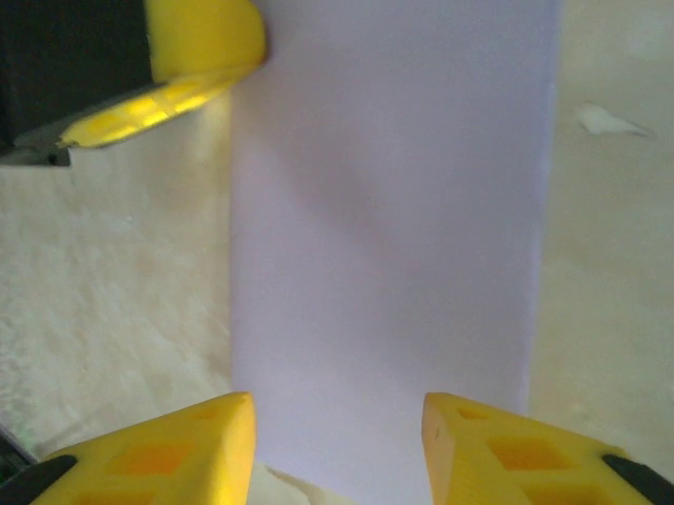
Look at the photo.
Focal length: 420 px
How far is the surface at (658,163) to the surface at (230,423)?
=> Around 9.2 centimetres.
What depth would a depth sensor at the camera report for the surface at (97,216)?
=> Around 20.3 centimetres.
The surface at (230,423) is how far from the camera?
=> Around 7.5 centimetres.
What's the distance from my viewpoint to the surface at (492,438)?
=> Around 7.0 centimetres.
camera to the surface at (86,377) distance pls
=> Around 23.3 centimetres.
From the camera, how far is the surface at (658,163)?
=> Around 7.6 centimetres.
